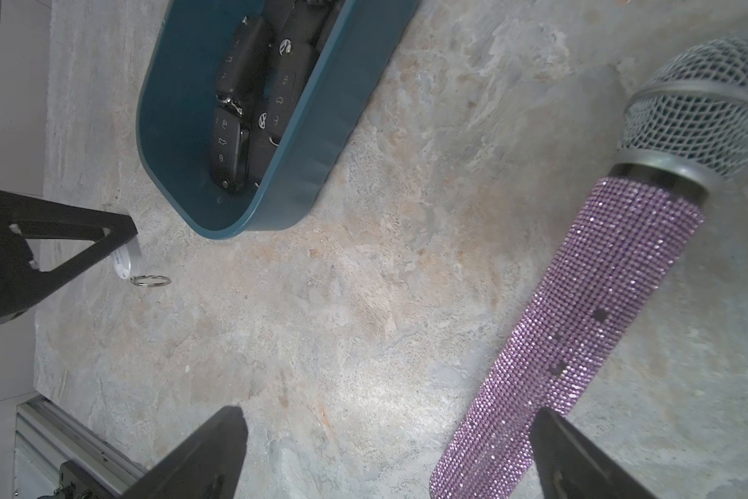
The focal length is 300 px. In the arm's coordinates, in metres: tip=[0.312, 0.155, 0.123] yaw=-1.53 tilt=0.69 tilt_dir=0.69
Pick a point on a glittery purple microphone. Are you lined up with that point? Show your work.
Glittery purple microphone: pixel (593, 313)
Going straight down, the gripper lands at: (464, 340)
Gap right in the image ≈ 0.065 m
Gap up in the image ≈ 0.025 m
Image right, in the arm's axes = (cos(yaw), sin(yaw)) = (cos(-1.53), sin(-1.53)) = (0.041, -0.999)
Image up, in the arm's axes = (-sin(yaw), cos(yaw)) = (0.999, 0.041)
Move = gap right × image right + gap up × image up = 0.065 × (0.041, -0.999) + 0.025 × (0.999, 0.041) = (0.028, -0.064) m
Target = tip + move = (0.312, 0.155) + (0.028, -0.064) = (0.340, 0.091) m
Distance to move = √(0.028² + (-0.064)²) = 0.070 m
Lined up (within 0.02 m)? 0.070 ≥ 0.02, so no
